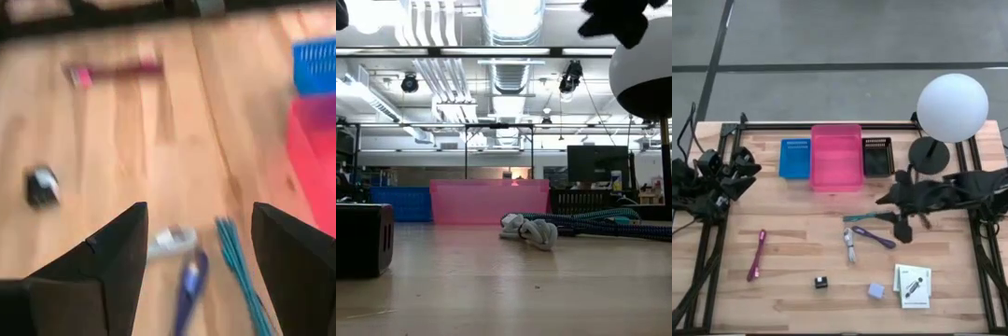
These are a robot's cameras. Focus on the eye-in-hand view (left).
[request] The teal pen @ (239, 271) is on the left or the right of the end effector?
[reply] right
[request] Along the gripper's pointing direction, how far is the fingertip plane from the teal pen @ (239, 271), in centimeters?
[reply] around 15.6 centimeters
